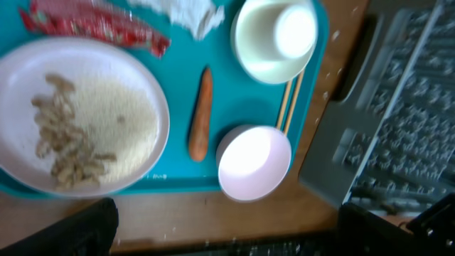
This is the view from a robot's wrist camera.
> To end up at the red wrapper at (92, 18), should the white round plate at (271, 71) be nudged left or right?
left
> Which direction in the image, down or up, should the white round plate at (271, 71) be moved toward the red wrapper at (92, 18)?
up
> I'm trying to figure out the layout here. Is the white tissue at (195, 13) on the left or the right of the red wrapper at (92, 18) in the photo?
right
